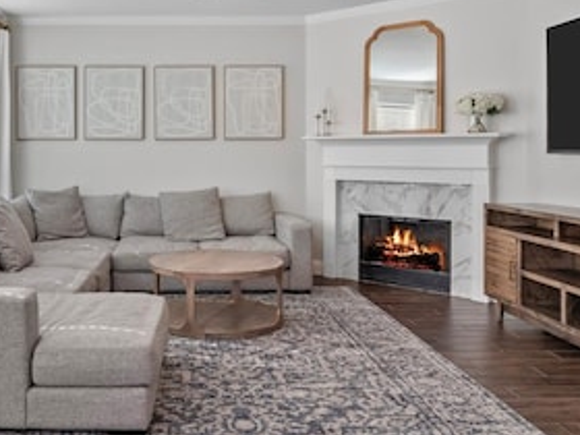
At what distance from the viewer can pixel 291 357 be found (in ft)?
13.6

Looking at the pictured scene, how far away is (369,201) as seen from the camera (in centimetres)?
660

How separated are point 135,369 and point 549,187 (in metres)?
3.87

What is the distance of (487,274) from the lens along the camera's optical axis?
5.33 meters

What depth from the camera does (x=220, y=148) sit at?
266 inches

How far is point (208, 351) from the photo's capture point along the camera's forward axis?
417cm

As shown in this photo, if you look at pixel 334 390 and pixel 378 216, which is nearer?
pixel 334 390

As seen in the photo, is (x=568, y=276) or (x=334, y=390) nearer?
(x=334, y=390)

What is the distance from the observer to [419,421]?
327 cm

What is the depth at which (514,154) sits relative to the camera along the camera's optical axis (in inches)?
231

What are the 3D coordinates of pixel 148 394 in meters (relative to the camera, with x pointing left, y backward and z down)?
(0.65, -2.90, 0.79)

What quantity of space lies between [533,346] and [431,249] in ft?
6.26

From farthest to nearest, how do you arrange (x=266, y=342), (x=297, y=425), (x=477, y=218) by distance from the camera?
(x=477, y=218)
(x=266, y=342)
(x=297, y=425)

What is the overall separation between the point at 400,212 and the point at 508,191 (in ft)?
3.21

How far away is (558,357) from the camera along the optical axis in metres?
4.50

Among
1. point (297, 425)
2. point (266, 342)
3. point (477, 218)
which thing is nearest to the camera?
point (297, 425)

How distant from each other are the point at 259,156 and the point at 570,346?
332cm

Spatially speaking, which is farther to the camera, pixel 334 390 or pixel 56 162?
pixel 56 162

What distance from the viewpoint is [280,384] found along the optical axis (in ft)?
12.0

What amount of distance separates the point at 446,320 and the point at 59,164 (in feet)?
13.1

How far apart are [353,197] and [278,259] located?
212 centimetres

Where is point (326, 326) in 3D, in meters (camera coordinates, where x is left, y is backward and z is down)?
(-0.23, -4.90, 0.78)

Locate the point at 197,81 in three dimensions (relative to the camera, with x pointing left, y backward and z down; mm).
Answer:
(980, -6611, -1431)
